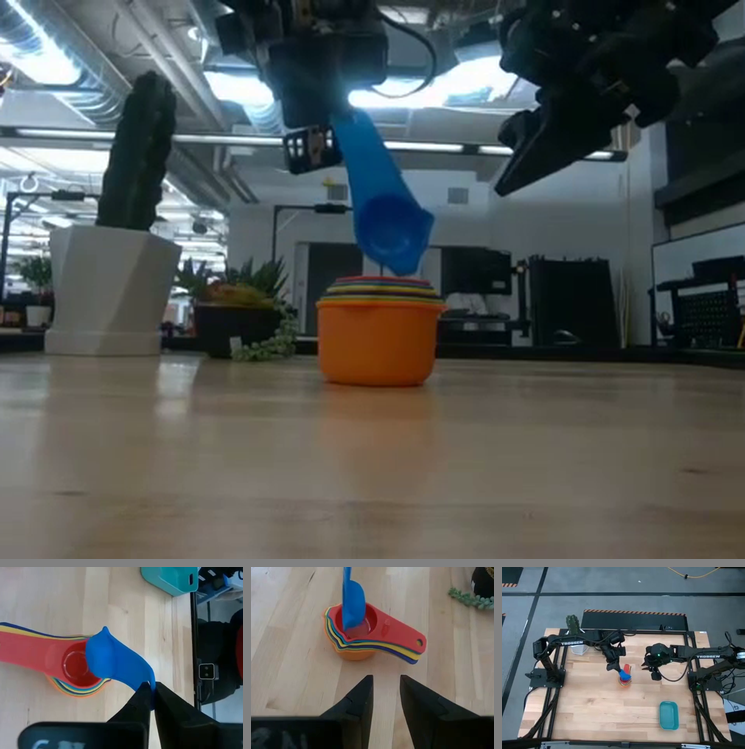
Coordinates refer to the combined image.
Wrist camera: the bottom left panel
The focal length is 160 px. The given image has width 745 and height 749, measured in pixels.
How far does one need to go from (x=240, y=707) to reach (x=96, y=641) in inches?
104.75

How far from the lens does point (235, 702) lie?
2.051m

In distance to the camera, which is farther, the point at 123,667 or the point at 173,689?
the point at 173,689

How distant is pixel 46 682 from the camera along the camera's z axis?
0.813 feet

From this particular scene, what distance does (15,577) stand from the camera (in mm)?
242

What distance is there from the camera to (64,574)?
281 millimetres

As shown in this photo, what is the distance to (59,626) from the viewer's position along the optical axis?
0.268 metres

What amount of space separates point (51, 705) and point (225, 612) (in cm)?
307.6

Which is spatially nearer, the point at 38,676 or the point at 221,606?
the point at 38,676

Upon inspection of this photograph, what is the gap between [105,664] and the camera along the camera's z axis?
168 millimetres

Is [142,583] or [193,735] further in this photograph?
[142,583]

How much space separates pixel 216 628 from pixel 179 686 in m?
0.594

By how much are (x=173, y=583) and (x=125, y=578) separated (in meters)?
0.167

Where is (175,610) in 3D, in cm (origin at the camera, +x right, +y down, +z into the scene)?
(15.0, -13.2, 44.1)

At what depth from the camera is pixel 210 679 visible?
0.419m

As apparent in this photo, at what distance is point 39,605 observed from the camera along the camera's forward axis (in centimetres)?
25.5

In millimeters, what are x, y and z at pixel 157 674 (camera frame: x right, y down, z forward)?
(84, 39, 374)
